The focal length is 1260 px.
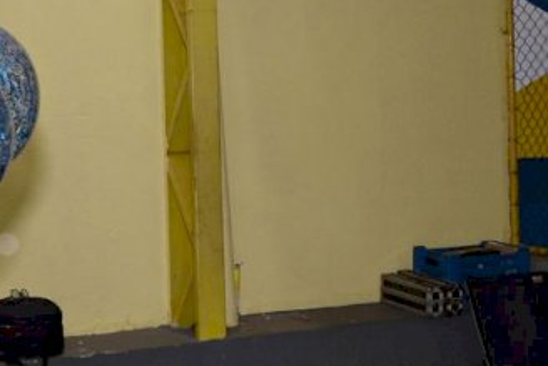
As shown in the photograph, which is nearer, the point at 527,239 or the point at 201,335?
the point at 201,335

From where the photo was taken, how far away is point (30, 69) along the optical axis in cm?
344

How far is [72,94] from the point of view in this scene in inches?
229

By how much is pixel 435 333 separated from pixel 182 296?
126 centimetres

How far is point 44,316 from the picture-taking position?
522cm

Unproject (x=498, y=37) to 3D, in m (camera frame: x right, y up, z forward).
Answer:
(1.22, 0.79, 6.87)

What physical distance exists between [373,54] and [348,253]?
3.39 ft

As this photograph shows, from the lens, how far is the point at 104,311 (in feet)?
19.6

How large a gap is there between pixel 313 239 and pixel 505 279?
97 cm

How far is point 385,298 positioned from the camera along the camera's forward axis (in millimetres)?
6551

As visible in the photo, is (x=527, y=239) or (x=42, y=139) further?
(x=527, y=239)

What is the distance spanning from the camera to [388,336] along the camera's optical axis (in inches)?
241

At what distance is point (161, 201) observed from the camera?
6.06 m

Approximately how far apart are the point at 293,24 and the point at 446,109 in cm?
101

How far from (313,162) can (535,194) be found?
137cm

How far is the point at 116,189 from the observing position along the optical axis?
5.95m

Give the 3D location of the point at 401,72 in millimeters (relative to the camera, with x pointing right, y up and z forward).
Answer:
(669, 578, 6610)

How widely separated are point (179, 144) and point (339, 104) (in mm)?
991

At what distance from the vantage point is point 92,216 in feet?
19.4

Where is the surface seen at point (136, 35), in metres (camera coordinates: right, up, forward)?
(-0.65, 0.69, 5.94)
